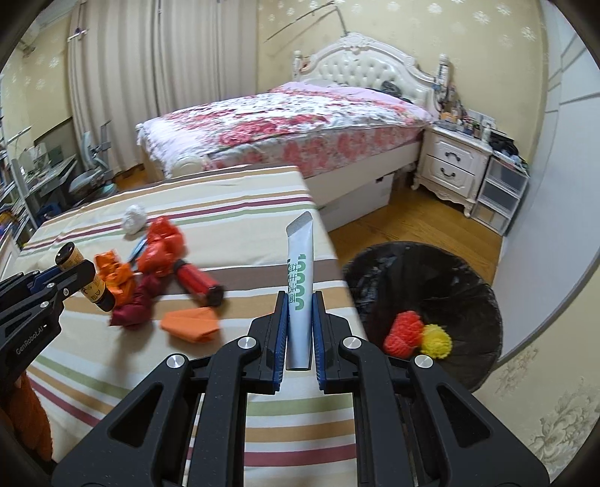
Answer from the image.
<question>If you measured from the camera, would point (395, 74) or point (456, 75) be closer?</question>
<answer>Point (456, 75)</answer>
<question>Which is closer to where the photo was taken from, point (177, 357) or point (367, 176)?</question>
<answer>Point (177, 357)</answer>
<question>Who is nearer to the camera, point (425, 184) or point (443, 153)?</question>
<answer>Point (443, 153)</answer>
